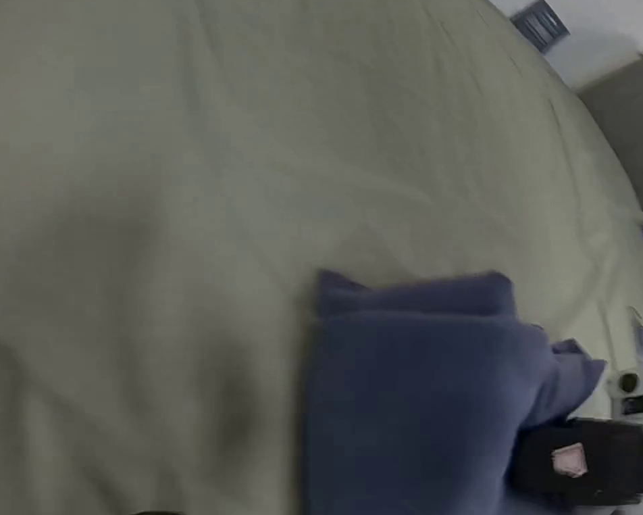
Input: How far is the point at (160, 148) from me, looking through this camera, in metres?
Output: 0.153 m.
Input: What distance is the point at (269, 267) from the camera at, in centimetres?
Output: 16.4 cm.
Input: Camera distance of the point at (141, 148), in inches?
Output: 5.8 in.
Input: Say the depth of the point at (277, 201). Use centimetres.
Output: 17.8 cm.
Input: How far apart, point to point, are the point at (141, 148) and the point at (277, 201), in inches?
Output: 2.6 in.
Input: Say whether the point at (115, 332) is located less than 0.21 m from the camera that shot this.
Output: Yes.
